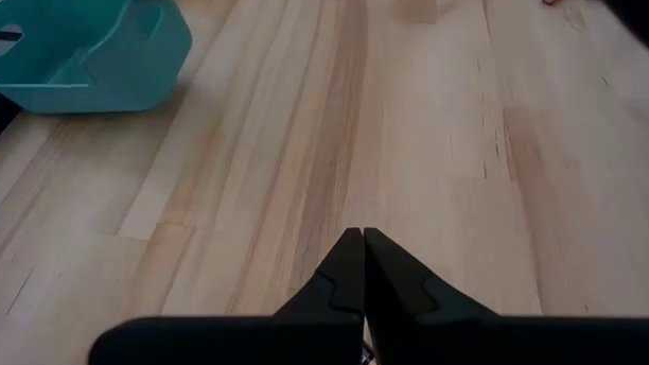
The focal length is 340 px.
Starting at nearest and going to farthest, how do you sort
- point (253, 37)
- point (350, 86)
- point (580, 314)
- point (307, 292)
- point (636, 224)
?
point (307, 292) < point (580, 314) < point (636, 224) < point (350, 86) < point (253, 37)

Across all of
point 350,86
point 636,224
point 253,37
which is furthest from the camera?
point 253,37

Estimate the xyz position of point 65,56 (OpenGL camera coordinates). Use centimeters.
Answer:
(-22.4, 10.8, -29.6)

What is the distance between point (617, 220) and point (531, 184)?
52mm

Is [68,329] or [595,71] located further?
[595,71]

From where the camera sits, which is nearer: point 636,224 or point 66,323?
point 66,323

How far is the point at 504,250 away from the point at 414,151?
0.087 metres

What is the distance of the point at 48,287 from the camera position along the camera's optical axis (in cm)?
19.7

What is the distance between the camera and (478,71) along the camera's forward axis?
0.289 meters

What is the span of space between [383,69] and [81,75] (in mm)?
257

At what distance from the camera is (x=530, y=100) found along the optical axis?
26.8 centimetres

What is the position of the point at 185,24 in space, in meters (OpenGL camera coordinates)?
(-0.107, 0.121, -0.264)

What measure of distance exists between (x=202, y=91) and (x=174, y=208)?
4.31 inches

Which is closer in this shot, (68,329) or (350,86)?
(68,329)

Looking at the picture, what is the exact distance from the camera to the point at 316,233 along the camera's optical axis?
21.1cm

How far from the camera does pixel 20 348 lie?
0.180 meters

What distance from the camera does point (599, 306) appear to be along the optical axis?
0.598ft

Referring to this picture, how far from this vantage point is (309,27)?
0.330m

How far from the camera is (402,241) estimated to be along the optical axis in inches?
8.12

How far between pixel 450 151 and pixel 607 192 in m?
0.103

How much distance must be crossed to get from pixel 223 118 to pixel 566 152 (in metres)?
0.253

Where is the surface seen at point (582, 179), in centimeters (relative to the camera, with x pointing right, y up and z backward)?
(17.3, 0.2, -22.6)

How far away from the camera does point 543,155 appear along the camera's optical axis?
238mm
